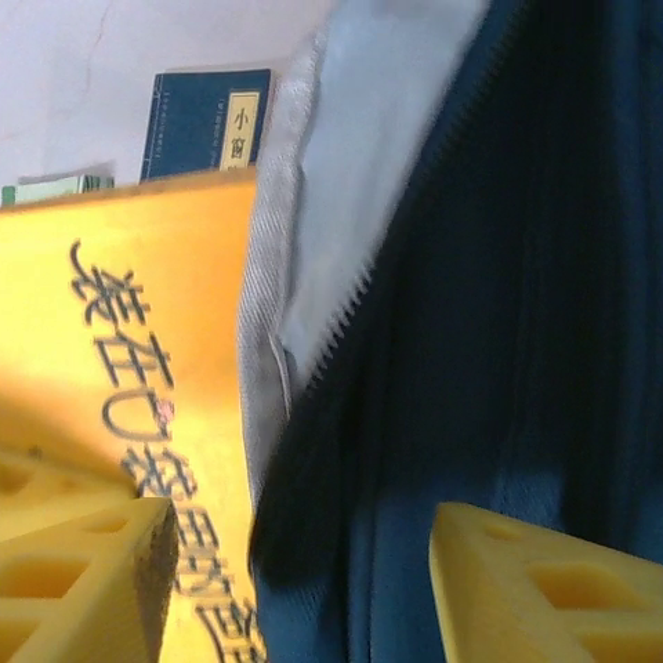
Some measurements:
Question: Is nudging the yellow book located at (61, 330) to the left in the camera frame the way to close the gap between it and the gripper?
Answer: no

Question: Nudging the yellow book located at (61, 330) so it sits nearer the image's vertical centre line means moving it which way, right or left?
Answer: right

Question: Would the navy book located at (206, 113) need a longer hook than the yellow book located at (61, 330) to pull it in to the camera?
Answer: yes

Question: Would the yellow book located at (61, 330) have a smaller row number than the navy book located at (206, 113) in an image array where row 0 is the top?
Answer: no

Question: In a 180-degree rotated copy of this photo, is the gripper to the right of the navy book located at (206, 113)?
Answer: no

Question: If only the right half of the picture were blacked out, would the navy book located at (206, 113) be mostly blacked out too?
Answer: no

